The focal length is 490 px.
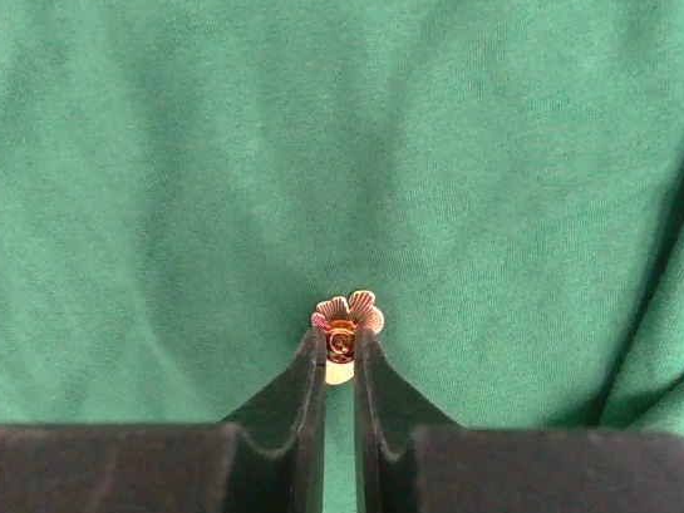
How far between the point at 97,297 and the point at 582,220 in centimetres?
14.0

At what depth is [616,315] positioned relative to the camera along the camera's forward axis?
141 mm

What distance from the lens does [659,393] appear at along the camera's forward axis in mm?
136

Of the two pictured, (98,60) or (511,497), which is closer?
(511,497)

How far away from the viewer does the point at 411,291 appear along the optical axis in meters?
0.143

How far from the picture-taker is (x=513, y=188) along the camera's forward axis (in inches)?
5.18

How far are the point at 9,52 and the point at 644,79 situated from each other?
0.157 meters

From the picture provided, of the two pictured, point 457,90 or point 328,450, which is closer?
point 457,90

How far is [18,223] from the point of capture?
5.46 inches

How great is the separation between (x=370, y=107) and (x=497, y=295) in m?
0.064

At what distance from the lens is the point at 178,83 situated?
125mm

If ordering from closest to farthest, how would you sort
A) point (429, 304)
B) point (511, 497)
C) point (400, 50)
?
1. point (511, 497)
2. point (400, 50)
3. point (429, 304)

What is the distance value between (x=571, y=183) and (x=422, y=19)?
0.057m

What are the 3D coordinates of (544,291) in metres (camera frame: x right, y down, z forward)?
(0.058, 0.010, 0.141)

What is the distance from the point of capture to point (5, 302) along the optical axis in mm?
147

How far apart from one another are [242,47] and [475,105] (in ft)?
0.195

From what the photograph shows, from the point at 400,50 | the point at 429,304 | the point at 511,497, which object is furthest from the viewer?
the point at 429,304

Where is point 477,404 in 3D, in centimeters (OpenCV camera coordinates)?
(4.3, 4.7, 15.4)

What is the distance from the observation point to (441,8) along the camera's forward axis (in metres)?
0.118

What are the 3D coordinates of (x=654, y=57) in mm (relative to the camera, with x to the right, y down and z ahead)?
(75, -48, 119)

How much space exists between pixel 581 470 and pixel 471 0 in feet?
0.375

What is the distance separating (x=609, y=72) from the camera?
121 mm
